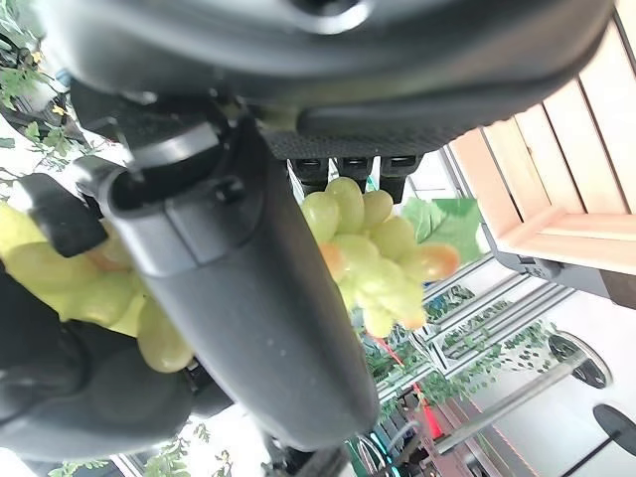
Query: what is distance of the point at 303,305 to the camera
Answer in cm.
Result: 6.3 centimetres.
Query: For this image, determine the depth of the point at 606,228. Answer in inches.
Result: Roughly 18.2 inches from the viewpoint.
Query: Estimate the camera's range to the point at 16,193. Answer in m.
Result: Around 0.118 metres.
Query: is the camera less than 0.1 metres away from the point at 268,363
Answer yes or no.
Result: yes
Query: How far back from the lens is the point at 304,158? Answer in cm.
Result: Around 10.4 centimetres.
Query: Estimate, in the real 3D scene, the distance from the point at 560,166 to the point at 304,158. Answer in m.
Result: About 0.614 metres.
